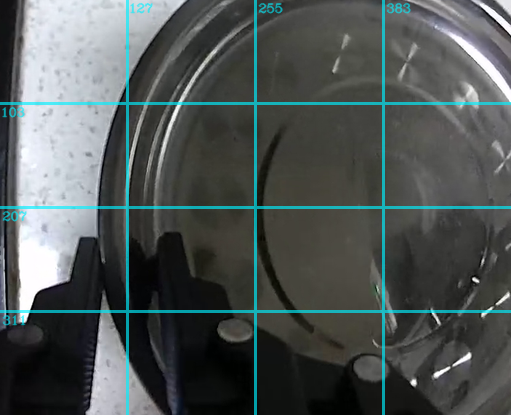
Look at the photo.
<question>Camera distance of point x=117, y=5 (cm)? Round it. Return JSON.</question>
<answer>{"result_cm": 14}</answer>
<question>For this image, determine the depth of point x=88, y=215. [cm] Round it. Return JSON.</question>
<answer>{"result_cm": 14}</answer>
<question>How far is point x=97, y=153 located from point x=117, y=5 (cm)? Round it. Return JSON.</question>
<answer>{"result_cm": 5}</answer>
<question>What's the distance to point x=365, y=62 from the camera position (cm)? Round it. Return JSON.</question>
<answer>{"result_cm": 15}</answer>
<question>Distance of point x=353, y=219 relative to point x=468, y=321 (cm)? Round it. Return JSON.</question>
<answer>{"result_cm": 7}</answer>
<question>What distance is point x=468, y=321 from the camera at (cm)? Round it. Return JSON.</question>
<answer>{"result_cm": 17}</answer>
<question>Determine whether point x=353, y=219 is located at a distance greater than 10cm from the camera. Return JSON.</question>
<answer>{"result": true}</answer>
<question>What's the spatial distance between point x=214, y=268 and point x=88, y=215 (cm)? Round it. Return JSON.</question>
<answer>{"result_cm": 5}</answer>
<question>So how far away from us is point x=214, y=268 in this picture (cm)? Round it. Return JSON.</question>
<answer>{"result_cm": 14}</answer>
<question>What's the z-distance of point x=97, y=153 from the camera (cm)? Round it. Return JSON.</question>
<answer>{"result_cm": 14}</answer>
